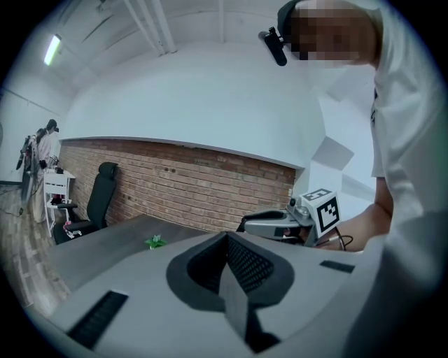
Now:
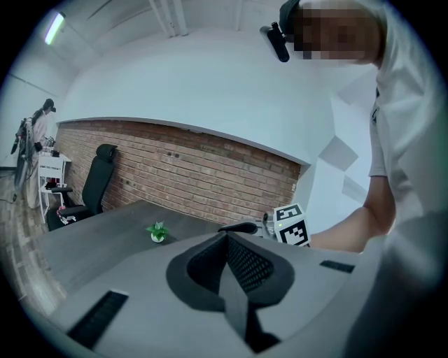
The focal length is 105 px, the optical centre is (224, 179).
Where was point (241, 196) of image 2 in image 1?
[237, 205]
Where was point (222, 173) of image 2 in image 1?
[217, 184]
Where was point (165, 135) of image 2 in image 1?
[162, 152]
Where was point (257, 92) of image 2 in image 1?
[245, 103]
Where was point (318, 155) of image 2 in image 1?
[311, 158]
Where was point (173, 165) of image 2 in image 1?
[171, 180]
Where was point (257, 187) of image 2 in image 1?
[252, 195]
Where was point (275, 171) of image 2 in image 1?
[269, 178]
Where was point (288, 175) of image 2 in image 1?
[283, 181]
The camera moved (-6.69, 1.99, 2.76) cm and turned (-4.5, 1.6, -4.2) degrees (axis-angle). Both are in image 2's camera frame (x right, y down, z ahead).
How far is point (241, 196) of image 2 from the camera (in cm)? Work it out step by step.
Match in image 1: (237, 205)
Lens distortion: small
Without the rotation = (237, 205) rotated by (4.5, -1.6, 4.2) degrees = (232, 197)
Parallax in x = 232 - 241 = -9 px, too small to triangulate
Depth by eye ≈ 83.6 cm
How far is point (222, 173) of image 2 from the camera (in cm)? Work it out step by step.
Match in image 1: (217, 184)
Lens distortion: small
Without the rotation = (217, 184) rotated by (4.5, -1.6, 4.2) degrees = (214, 175)
Parallax in x = 214 - 222 = -8 px, too small to triangulate
Depth by eye ≈ 82.5 cm
